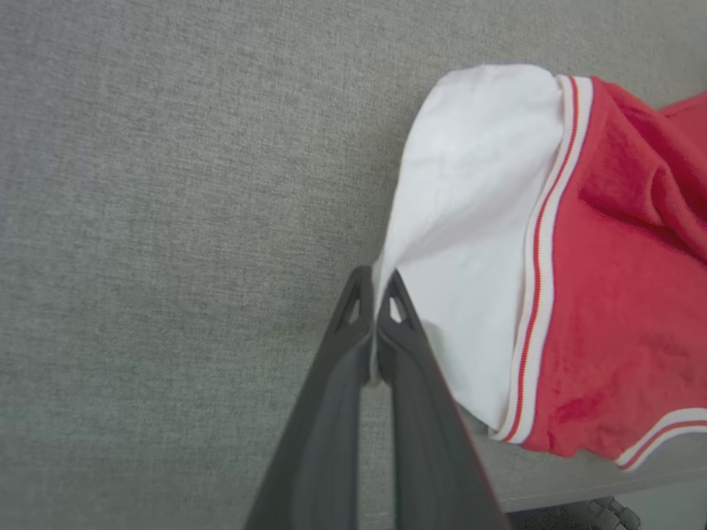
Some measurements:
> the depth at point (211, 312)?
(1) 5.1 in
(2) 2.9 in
1
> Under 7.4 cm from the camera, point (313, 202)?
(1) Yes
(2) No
2
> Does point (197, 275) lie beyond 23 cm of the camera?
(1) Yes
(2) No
2
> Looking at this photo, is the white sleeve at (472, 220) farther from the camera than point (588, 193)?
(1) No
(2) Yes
1
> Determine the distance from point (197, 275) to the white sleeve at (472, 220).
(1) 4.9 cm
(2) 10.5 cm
2
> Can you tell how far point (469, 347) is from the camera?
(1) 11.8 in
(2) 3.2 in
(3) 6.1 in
3
